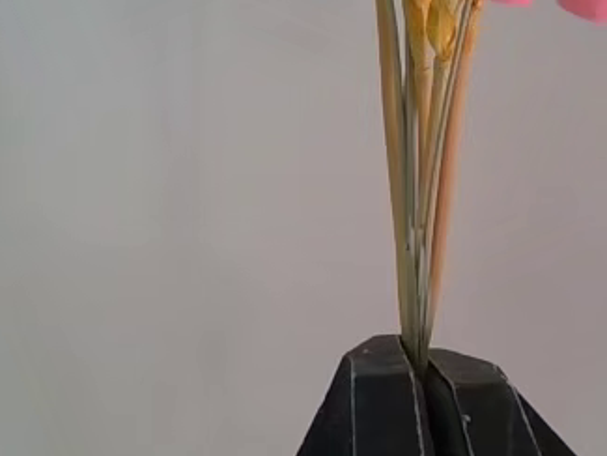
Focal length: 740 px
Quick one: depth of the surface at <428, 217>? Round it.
About 0.09 metres from the camera.
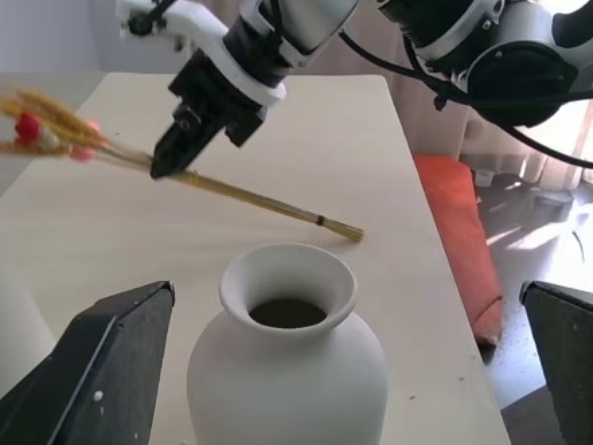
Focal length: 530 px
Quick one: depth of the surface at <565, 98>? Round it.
About 0.34 metres from the camera.
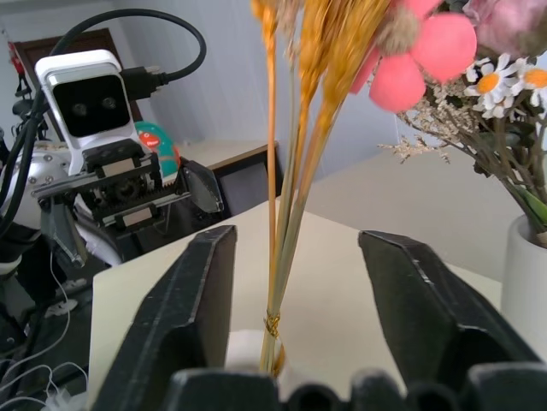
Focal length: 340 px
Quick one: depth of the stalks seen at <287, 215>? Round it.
About 0.11 metres from the camera.
